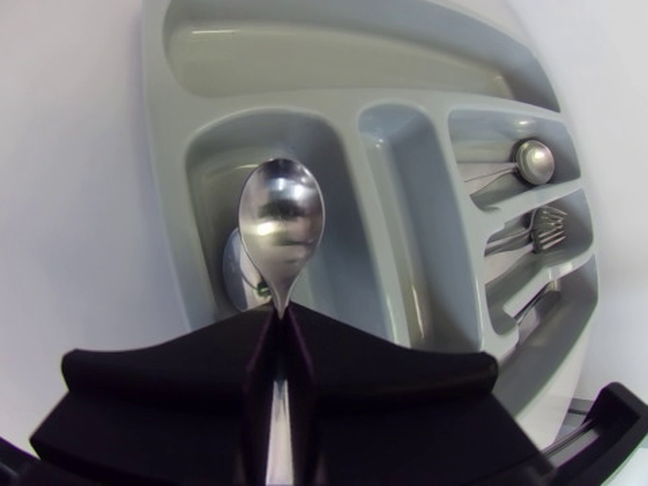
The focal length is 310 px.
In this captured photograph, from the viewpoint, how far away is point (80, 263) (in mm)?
97

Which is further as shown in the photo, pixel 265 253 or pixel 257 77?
pixel 257 77

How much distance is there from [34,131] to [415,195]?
0.613ft

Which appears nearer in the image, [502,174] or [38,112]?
[38,112]

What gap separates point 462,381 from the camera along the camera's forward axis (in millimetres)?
46

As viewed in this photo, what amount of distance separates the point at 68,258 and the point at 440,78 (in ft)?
0.881

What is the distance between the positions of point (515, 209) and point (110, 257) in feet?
0.806

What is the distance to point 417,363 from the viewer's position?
0.054 meters

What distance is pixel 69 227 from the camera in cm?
9.5

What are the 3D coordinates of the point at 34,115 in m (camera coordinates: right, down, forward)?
(-0.134, -0.060, 0.086)

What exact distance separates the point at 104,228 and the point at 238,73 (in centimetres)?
9.9

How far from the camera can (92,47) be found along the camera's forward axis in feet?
0.327

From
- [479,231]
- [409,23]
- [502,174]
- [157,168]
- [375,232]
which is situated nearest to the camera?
[157,168]

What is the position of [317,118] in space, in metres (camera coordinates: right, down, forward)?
(-0.001, -0.046, 0.106)

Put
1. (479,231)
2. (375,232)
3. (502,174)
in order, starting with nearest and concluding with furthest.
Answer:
(375,232), (479,231), (502,174)

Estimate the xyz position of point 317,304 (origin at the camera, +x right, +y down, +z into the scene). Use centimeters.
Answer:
(-0.2, 2.6, 13.1)

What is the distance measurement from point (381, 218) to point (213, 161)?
6.8cm

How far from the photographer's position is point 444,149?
0.127 metres

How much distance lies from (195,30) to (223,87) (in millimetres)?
38

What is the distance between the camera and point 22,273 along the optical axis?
8.2cm

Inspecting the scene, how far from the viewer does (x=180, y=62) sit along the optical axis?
0.120 meters

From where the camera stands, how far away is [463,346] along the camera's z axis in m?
0.135
